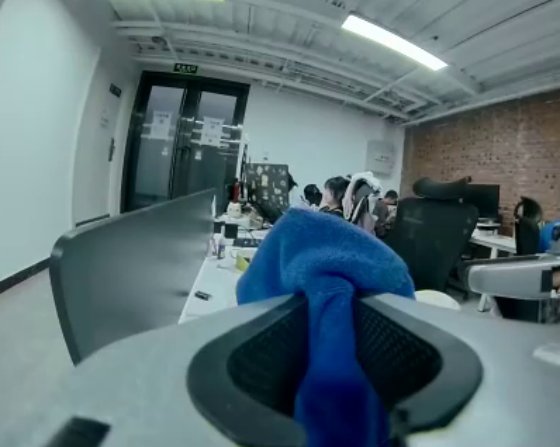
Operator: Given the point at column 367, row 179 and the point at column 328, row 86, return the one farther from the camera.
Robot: the point at column 328, row 86
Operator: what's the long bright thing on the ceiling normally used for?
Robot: it's used to light up the room.
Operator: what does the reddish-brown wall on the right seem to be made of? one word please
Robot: brick
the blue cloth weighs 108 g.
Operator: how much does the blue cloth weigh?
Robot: 108 g
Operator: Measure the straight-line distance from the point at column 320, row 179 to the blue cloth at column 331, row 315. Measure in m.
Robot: 3.72 m
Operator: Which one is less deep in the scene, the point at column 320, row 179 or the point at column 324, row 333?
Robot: the point at column 324, row 333
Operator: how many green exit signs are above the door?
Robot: just one
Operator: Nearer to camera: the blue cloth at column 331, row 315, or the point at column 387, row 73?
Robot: the blue cloth at column 331, row 315
